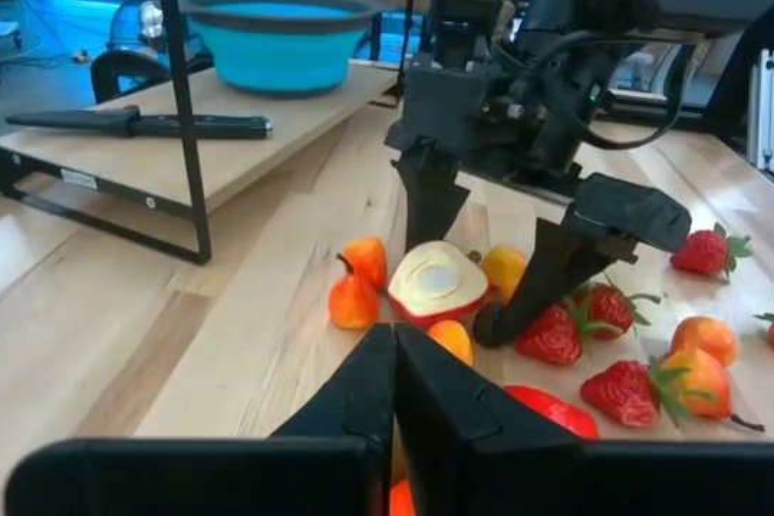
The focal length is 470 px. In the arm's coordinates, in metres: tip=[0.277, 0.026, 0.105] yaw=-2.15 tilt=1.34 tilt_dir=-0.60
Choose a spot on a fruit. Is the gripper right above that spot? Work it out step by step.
Fruit: pixel (712, 250)
Going straight down, the gripper lands: below the image
Offset right in the image ≈ 0.260 m
Offset up in the image ≈ 0.211 m
Image right, in the arm's axes = (cos(yaw), sin(yaw)) = (cos(-2.15), sin(-2.15)) = (-0.547, -0.837)
Image up, in the arm's axes = (-sin(yaw), cos(yaw)) = (0.837, -0.547)
Move = offset right * image right + offset up * image up = 0.260 * (-0.547, -0.837) + 0.211 * (0.837, -0.547) = (0.034, -0.333) m
New position = tip + move = (0.277, 0.026) + (0.034, -0.333) = (0.311, -0.307) m
Distance to move = sqrt(0.034^2 + (-0.333)^2) = 0.335 m
Lined up (within 0.02 m)? 0.335 >= 0.02, so no
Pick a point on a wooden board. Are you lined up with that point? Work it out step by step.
Wooden board: pixel (141, 163)
Going straight down, the gripper lands: below the image
Offset right in the image ≈ -0.167 m
Offset up in the image ≈ 0.248 m
Image right, in the arm's axes = (cos(yaw), sin(yaw)) = (cos(-2.15), sin(-2.15)) = (-0.547, -0.837)
Image up, in the arm's axes = (-sin(yaw), cos(yaw)) = (0.837, -0.547)
Move = offset right * image right + offset up * image up = -0.167 * (-0.547, -0.837) + 0.248 * (0.837, -0.547) = (0.299, 0.004) m
New position = tip + move = (0.277, 0.026) + (0.299, 0.004) = (0.576, 0.030) m
Distance to move = sqrt(0.299^2 + 0.004^2) = 0.299 m
Lined up (within 0.02 m)? 0.299 >= 0.02, so no
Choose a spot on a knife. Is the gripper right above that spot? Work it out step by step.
Knife: pixel (118, 121)
Going straight down, the gripper lands: below the image
Offset right in the image ≈ -0.201 m
Offset up in the image ≈ 0.296 m
Image right, in the arm's axes = (cos(yaw), sin(yaw)) = (cos(-2.15), sin(-2.15)) = (-0.547, -0.837)
Image up, in the arm's axes = (-sin(yaw), cos(yaw)) = (0.837, -0.547)
Move = offset right * image right + offset up * image up = -0.201 * (-0.547, -0.837) + 0.296 * (0.837, -0.547) = (0.358, 0.006) m
New position = tip + move = (0.277, 0.026) + (0.358, 0.006) = (0.635, 0.032) m
Distance to move = sqrt(0.358^2 + 0.006^2) = 0.358 m
Lined up (within 0.02 m)? 0.358 >= 0.02, so no
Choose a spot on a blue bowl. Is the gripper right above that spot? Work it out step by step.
Blue bowl: pixel (277, 40)
Going straight down, the gripper lands: below the image
Offset right in the image ≈ -0.082 m
Offset up in the image ≈ 0.385 m
Image right, in the arm's axes = (cos(yaw), sin(yaw)) = (cos(-2.15), sin(-2.15)) = (-0.547, -0.837)
Image up, in the arm's axes = (-sin(yaw), cos(yaw)) = (0.837, -0.547)
Move = offset right * image right + offset up * image up = -0.082 * (-0.547, -0.837) + 0.385 * (0.837, -0.547) = (0.367, -0.142) m
New position = tip + move = (0.277, 0.026) + (0.367, -0.142) = (0.644, -0.116) m
Distance to move = sqrt(0.367^2 + (-0.142)^2) = 0.394 m
Lined up (within 0.02 m)? 0.394 >= 0.02, so no
